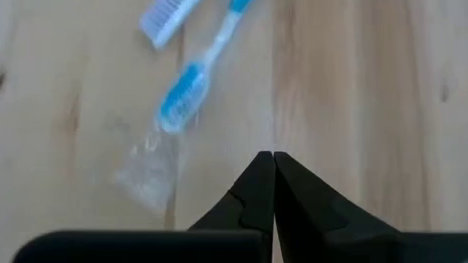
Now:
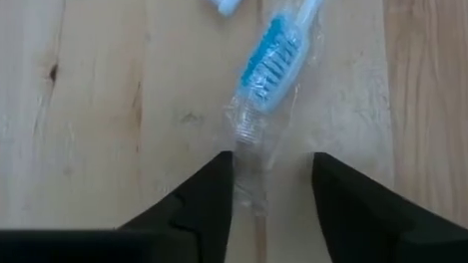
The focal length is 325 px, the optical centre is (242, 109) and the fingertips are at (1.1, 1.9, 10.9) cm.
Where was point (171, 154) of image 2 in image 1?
[100, 154]
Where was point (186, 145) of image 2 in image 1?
[114, 147]
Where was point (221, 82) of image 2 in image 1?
[147, 101]
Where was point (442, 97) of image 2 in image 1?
[309, 116]
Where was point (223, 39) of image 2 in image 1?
[152, 67]
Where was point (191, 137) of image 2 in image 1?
[118, 141]
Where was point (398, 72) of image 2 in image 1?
[280, 98]
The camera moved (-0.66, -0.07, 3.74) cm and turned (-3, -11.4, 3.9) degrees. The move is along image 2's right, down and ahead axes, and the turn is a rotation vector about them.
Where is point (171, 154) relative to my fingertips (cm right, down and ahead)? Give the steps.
Same point in image 1: (100, 154)
Lens distortion: small
With the camera's turn undone = (100, 154) rotated by (3, 11.4, -3.9) degrees = (175, 141)
Disparity in y = 141 - 154 = -13 px
Pixels from centre = 141 - 109 = 32 px
Depth = (focal length · move down - pixels from centre · move ahead) / disparity = (325 · (-0.07) - 32 · 3.74) / (-13) = (-22.75 - 119.68) / (-13) = -142.43 / (-13) = 11.0 cm
Right of the camera = (x - centre x) · depth / focal length = (171 - 242) · 11.0 / 325 = -2.4 cm
Down from the camera = (y - centre y) · depth / focal length = (154 - 109) · 11.0 / 325 = 1.5 cm
From the fingertips = (right, down, depth) - fingertips = (-2.4, 1.5, 11.0) - (1.1, 1.9, 10.9) = (-3.5, -0.4, 0.1) cm
Is that point where the fingertips would close? maybe
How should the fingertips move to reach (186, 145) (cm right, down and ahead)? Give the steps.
Same point in image 1: (114, 147)
Lens distortion: small
With the camera's turn undone = (114, 147) rotated by (3, 11.4, -3.9) degrees = (187, 134)
Disparity in y = 134 - 145 = -11 px
Pixels from centre = 134 - 109 = 25 px
Depth = (focal length · move down - pixels from centre · move ahead) / disparity = (325 · (-0.07) - 25 · 3.74) / (-11) = (-22.75 - 93.5) / (-11) = -116.25 / (-11) = 10.6 cm
Right of the camera = (x - centre x) · depth / focal length = (186 - 242) · 10.6 / 325 = -1.8 cm
Down from the camera = (y - centre y) · depth / focal length = (145 - 109) · 10.6 / 325 = 1.2 cm
From the fingertips = (right, down, depth) - fingertips = (-1.8, 1.2, 10.6) - (1.1, 1.9, 10.9) = (-2.9, -0.7, -0.3) cm
Is that point where the fingertips would close? maybe
